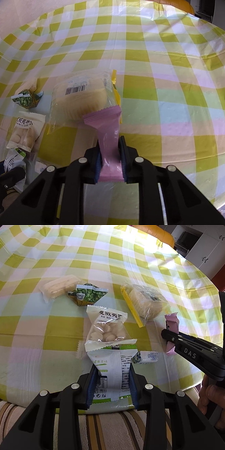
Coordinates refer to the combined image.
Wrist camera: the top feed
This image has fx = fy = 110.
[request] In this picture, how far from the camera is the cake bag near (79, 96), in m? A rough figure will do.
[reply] approximately 0.11 meters
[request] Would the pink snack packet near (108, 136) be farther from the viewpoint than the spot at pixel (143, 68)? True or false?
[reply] false
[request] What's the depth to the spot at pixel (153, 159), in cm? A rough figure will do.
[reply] approximately 11 centimeters
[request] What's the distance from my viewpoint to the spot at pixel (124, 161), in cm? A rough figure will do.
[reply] approximately 8 centimeters
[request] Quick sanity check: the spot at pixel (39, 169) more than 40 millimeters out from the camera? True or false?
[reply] true
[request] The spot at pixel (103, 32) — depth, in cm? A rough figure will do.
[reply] approximately 29 centimeters
